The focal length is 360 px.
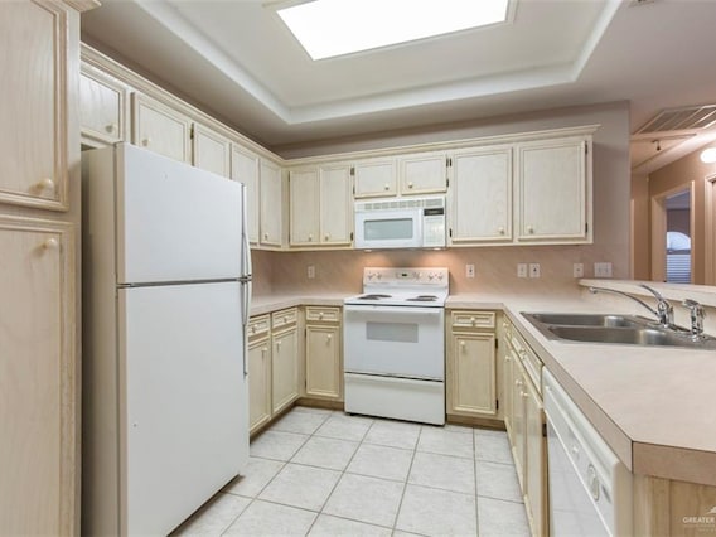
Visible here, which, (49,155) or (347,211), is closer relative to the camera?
(49,155)

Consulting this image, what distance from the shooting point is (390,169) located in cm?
307

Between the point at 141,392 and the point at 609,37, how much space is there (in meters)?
2.97

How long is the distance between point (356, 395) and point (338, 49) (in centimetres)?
250

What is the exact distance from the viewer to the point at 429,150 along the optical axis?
9.80 ft

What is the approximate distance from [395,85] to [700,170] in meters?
4.07

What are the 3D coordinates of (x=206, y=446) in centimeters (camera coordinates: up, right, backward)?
(-86, -73, -171)

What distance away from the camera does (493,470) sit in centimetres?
208

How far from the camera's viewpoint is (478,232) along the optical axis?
2.89 metres

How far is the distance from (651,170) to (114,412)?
671 centimetres

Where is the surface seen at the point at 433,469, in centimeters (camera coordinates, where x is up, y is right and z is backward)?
(-117, 43, -209)

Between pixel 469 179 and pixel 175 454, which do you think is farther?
pixel 469 179

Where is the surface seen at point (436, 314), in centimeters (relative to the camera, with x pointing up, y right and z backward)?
(-34, 57, -262)

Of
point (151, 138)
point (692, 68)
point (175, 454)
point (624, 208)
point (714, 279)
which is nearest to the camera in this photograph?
point (175, 454)

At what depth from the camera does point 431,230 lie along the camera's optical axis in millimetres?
2931

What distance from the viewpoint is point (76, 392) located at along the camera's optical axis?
1.29m

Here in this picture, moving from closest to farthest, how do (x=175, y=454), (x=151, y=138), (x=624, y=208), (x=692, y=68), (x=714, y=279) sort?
(x=175, y=454) < (x=151, y=138) < (x=692, y=68) < (x=624, y=208) < (x=714, y=279)

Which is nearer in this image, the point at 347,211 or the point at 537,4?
the point at 537,4

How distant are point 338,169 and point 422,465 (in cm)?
240

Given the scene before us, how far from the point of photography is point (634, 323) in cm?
181

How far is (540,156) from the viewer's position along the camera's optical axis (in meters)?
2.74

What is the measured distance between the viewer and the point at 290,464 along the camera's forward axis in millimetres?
2138

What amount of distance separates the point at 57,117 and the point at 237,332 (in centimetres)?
120
